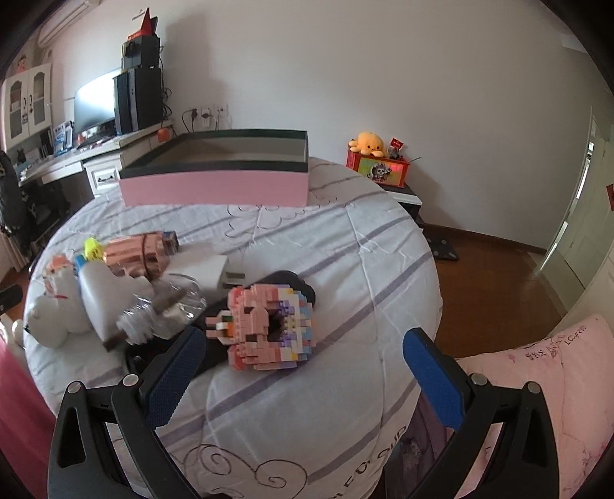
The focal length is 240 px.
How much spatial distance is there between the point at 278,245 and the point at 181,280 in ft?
0.341

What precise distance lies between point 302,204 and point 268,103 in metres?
1.176

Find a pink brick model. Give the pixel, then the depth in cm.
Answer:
(269, 326), 13.4 cm

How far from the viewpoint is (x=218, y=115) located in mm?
1133

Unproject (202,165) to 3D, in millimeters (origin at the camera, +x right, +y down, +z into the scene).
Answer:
(-123, -120, 255)

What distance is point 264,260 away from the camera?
20.8 cm

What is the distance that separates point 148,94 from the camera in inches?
32.23

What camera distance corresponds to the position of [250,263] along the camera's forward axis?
0.669ft

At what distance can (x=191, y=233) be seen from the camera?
0.770ft

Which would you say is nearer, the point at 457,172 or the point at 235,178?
the point at 235,178

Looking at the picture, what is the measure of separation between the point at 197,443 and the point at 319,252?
183 mm

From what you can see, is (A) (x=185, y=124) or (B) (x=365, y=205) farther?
(A) (x=185, y=124)

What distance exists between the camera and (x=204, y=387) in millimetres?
116

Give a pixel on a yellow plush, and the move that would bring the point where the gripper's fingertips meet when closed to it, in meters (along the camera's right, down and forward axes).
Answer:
[368, 144], offset (0.340, -0.651, 0.951)

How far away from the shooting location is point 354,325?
16.1cm

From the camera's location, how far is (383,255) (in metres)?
0.225

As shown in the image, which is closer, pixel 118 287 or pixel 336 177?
pixel 118 287

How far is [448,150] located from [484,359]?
4.721 ft

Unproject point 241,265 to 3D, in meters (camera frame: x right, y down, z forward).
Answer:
(-0.053, 0.002, 0.202)
